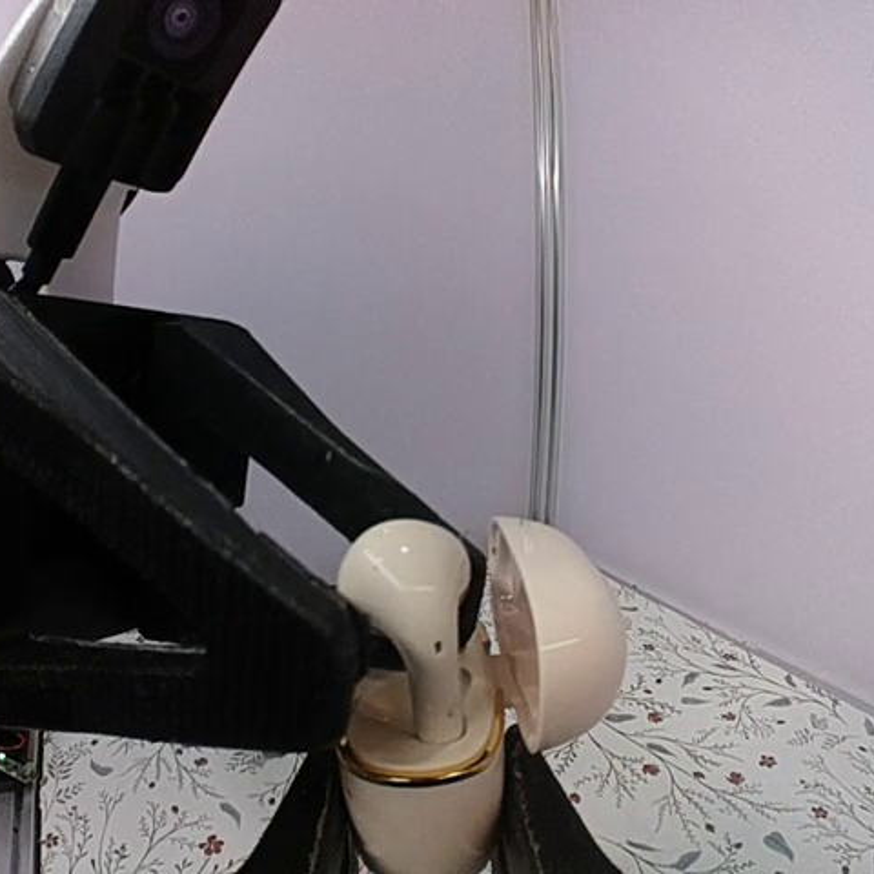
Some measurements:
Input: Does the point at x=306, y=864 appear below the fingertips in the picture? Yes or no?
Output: yes
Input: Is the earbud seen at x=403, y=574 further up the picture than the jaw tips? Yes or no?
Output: yes
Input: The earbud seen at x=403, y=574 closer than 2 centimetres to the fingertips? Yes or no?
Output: no
